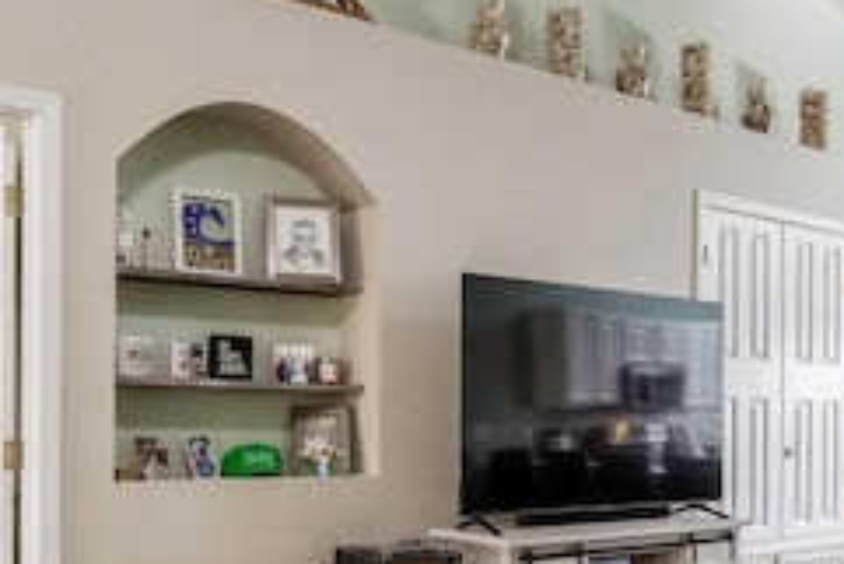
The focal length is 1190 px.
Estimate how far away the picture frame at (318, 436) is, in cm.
409.0
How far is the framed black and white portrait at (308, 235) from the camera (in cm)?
396.7
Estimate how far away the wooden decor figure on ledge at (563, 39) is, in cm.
473.0
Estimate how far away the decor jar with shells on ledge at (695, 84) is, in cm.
530.1
